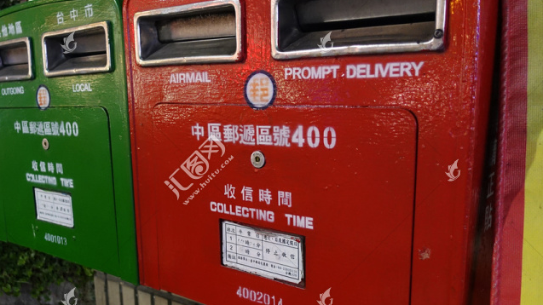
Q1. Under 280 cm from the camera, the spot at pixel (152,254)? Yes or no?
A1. yes

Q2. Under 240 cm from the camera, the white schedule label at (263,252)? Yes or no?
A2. yes

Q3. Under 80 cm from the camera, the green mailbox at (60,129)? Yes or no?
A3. no

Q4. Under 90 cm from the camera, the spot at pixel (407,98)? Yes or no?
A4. no

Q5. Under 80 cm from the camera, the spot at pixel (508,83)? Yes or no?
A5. no

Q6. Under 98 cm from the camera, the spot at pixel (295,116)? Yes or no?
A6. no

